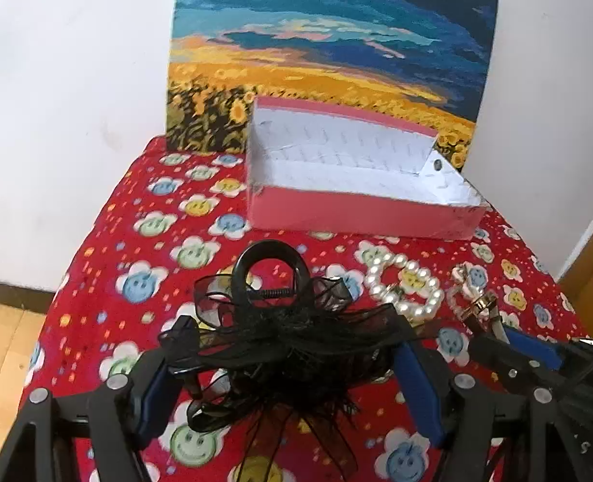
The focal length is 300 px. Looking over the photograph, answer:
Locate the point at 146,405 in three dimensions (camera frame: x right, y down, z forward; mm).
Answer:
(-40, 44, 63)

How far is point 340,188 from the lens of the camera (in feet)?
1.18

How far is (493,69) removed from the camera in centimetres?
39.5

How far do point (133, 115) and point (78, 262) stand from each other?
302 mm

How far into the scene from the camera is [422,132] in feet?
1.27

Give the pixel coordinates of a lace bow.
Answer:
(274, 325)

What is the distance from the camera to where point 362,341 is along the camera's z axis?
94 mm

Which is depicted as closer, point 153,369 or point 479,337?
point 153,369

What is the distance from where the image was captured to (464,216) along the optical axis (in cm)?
29.7

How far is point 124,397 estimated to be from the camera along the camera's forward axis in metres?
0.06

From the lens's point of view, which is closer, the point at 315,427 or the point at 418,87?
the point at 315,427

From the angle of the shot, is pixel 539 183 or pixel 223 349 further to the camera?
pixel 539 183

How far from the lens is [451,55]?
35.0cm

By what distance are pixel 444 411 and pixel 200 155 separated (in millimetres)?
401

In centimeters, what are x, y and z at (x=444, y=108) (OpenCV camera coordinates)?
(23.7, -21.2, 40.0)

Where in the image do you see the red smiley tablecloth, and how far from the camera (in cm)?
(148,276), 20.8 cm

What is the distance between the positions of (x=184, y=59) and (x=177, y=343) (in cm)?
37.4

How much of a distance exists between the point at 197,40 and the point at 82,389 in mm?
396

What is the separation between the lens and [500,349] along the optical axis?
5.19 inches
